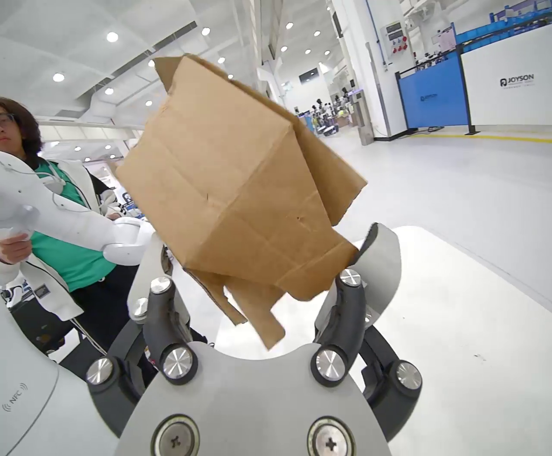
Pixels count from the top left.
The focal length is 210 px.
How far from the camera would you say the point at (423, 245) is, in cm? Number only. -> 47
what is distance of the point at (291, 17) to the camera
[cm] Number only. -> 430
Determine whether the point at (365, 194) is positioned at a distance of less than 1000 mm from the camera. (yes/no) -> no
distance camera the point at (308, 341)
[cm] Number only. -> 40
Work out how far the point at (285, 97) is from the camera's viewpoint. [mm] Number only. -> 5451
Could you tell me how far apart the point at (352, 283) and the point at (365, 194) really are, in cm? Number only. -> 269
